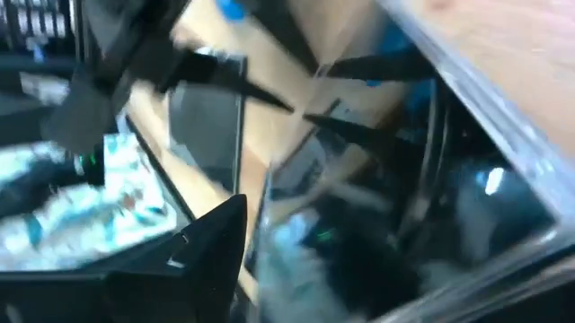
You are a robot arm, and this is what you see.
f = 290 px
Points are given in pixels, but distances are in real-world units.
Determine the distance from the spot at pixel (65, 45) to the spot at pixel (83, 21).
1.9 in.
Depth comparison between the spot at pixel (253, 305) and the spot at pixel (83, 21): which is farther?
The spot at pixel (83, 21).
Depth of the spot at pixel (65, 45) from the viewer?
17.7 in.
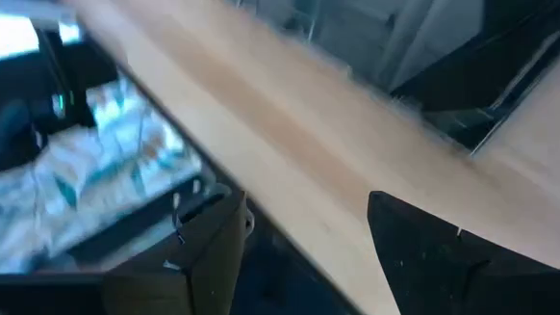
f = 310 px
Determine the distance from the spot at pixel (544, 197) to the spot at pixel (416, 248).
1.8 in.
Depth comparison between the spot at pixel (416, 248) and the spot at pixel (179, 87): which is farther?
The spot at pixel (179, 87).
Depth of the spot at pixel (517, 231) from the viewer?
4.0 in.
